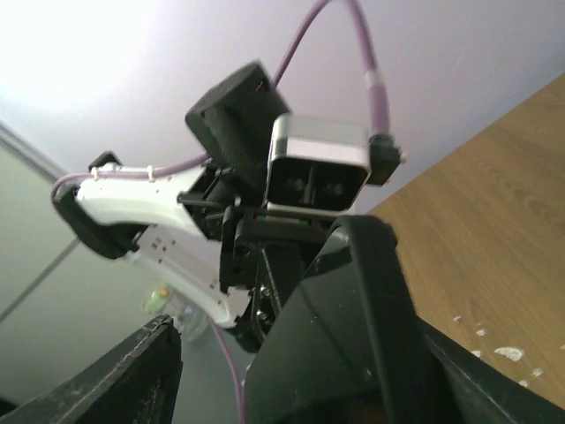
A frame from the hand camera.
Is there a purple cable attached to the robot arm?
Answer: Yes, a purple cable runs along the arm.
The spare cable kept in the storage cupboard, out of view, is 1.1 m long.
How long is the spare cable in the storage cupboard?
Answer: 1.1 m
Are the camera and the point at 353,336 separated by more than 4 cm? Reply YES or NO.
Answer: YES
Compute the norm of the vector from the point at 124,223 to the point at 242,156.
Answer: 28.9 cm
How far does the point at 294,268 sit from the point at 365,234?
Answer: 8.9 cm
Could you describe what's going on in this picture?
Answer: A white and black robot arm with a purple cable reaches in beside a brown wood-look surface, with a shiny dark object in front of it. A pale wall fills much of the background, and the dark fingers of the camera's own gripper show at the bottom edge. A few small whitish marks or flakes are on the wood-look surface.
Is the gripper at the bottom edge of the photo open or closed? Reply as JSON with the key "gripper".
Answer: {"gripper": "open"}
Can you measure the point at 353,336 to the point at 380,71?
Answer: 69.9 cm
